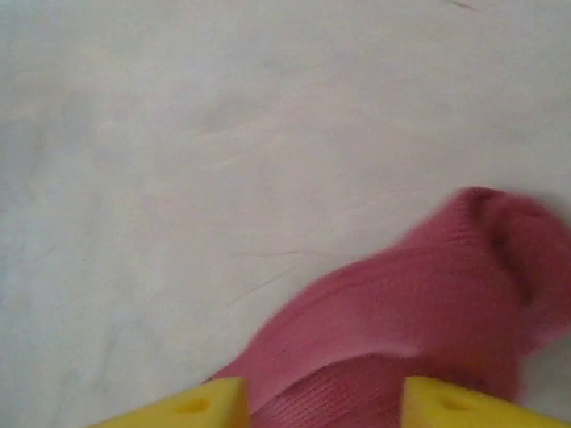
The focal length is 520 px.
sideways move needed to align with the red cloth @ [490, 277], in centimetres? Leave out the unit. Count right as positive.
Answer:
3.0
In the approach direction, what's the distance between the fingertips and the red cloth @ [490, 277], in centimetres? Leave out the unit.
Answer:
1.1
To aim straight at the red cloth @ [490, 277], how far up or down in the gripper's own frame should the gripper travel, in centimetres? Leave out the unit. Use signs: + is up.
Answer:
2.0
